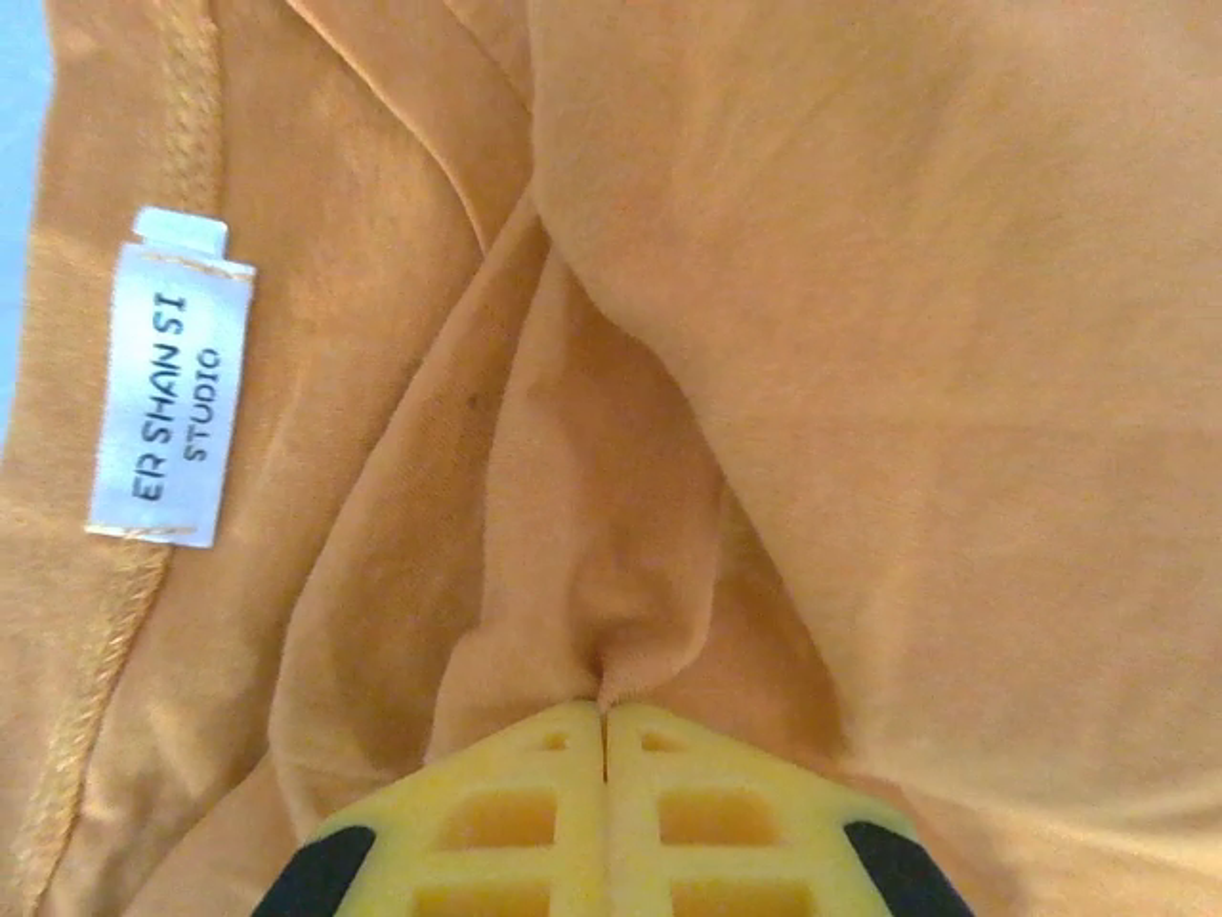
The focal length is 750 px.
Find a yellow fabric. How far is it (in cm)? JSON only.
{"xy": [631, 480], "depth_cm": 10.2}
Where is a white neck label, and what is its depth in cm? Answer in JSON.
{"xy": [168, 392], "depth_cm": 10.6}
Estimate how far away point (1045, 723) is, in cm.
9.5
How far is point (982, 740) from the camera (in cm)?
9.7
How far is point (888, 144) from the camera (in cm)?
9.1
